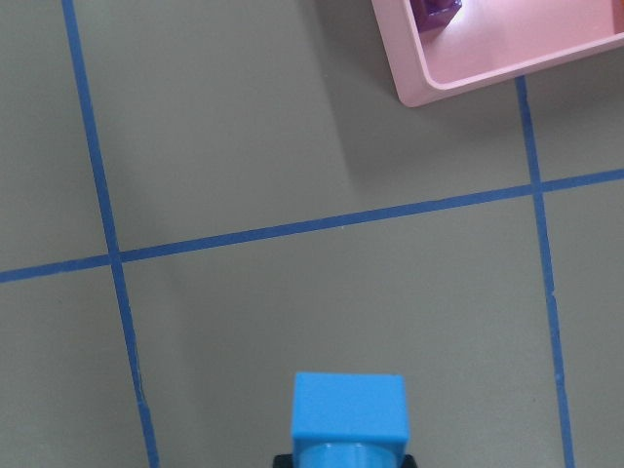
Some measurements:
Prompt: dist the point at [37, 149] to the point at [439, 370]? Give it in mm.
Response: 425 mm

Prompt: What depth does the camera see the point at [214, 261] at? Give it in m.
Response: 0.421 m

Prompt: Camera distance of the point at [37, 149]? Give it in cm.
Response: 40.7 cm

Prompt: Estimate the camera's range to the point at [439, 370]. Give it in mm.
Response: 438 mm

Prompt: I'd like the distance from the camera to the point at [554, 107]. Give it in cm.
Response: 42.9 cm

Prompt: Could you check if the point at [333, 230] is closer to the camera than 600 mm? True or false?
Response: true

